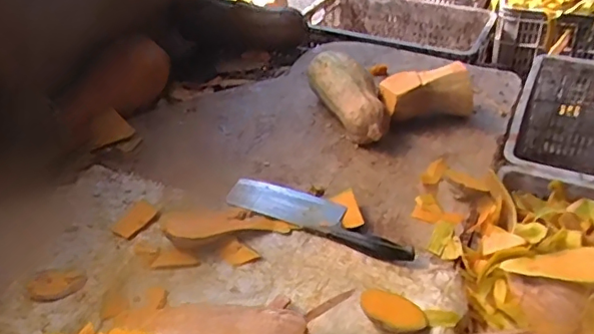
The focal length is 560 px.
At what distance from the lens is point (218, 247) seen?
73.6cm

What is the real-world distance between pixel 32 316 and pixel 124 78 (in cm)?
55.8

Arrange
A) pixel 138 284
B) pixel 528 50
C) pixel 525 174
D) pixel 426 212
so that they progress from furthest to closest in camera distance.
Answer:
pixel 528 50
pixel 525 174
pixel 426 212
pixel 138 284

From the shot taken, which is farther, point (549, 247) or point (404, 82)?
point (404, 82)

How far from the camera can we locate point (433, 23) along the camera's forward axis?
1756 millimetres

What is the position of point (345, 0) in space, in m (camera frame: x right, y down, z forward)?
(0.158, -0.544, 1.841)

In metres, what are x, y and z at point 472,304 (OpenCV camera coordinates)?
(0.217, 0.170, 0.691)

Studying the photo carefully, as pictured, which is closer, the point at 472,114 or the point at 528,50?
the point at 472,114

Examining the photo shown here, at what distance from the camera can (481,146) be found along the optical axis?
38.86 inches

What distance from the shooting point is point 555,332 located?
0.663m

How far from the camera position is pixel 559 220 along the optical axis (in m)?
0.776

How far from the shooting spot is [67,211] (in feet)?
2.623

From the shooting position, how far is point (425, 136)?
991 millimetres

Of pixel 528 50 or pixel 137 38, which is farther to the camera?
pixel 528 50

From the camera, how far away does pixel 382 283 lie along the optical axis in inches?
27.39

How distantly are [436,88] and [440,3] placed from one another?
886mm

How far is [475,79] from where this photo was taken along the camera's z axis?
117.2 centimetres

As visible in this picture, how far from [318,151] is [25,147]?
44.1cm

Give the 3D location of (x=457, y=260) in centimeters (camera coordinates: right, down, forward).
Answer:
(21.3, 12.4, 74.1)

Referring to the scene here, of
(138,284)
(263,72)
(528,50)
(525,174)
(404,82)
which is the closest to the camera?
(138,284)

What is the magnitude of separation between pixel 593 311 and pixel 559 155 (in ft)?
2.868

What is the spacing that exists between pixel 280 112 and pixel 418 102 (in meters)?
0.255

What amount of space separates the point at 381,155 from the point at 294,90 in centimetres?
30.2
